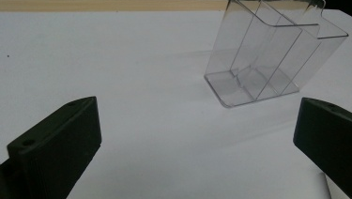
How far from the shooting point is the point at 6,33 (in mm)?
260

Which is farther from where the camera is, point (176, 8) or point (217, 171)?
point (176, 8)

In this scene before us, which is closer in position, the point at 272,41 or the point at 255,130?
the point at 272,41

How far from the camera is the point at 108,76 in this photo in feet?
0.780

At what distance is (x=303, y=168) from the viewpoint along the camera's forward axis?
0.193 metres

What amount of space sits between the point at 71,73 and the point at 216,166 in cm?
18.5

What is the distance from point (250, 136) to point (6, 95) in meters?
0.243

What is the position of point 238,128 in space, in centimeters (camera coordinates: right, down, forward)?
(6.7, 3.1, 21.6)

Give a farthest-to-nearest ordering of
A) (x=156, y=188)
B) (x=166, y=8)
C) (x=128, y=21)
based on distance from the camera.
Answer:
1. (x=166, y=8)
2. (x=128, y=21)
3. (x=156, y=188)

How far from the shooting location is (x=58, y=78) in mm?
224

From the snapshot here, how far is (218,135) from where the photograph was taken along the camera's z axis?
0.205 meters

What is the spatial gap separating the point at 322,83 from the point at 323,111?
280 mm

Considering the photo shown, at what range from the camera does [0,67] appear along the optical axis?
0.727 feet

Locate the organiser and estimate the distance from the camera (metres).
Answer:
[270,51], 0.184 metres

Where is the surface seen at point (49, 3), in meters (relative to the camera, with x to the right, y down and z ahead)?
(-0.218, -0.165, 0.359)

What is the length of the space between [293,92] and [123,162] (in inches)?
9.25

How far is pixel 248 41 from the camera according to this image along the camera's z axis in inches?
7.36

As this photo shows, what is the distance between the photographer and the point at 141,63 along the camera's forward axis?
263mm
